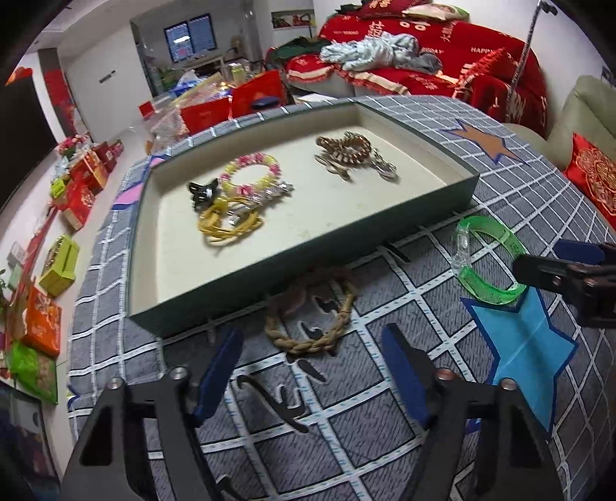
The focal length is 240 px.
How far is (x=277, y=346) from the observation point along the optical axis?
130mm

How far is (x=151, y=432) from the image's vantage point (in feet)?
0.32

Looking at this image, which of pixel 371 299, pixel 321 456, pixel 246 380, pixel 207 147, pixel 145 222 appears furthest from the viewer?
pixel 207 147

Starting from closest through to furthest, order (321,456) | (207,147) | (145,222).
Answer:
(321,456)
(145,222)
(207,147)

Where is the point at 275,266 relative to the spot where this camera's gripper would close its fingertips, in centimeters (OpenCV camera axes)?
(-2.0, -3.3, 0.0)

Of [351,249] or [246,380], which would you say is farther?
[351,249]

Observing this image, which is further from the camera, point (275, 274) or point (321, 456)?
point (275, 274)

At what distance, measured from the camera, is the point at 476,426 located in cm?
8.6

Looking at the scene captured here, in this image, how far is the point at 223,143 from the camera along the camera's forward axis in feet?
0.80

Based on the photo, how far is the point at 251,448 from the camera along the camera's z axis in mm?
96

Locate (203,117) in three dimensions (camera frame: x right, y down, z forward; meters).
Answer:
(-0.313, -0.426, 0.545)

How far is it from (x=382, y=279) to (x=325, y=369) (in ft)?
0.22

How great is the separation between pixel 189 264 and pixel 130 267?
49 mm

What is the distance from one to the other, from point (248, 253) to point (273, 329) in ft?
0.21

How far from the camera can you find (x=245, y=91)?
1.830 feet

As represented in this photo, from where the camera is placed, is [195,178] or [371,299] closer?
[371,299]

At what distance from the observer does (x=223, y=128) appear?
338 mm

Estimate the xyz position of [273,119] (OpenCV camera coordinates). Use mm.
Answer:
(-46, -178, 254)

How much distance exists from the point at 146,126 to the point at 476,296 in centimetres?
95.1

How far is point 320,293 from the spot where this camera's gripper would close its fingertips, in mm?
25

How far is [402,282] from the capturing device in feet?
0.48

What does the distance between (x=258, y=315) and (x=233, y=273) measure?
0.04 metres

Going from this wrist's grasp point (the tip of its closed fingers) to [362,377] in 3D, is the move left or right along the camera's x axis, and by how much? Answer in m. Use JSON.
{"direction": "right", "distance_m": 0.028}

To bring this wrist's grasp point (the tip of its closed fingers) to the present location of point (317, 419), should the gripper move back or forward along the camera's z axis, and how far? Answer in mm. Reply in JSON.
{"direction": "back", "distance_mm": 26}

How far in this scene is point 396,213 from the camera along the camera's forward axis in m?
0.14

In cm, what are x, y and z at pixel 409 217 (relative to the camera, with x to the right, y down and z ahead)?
(6.9, -3.2, 15.4)
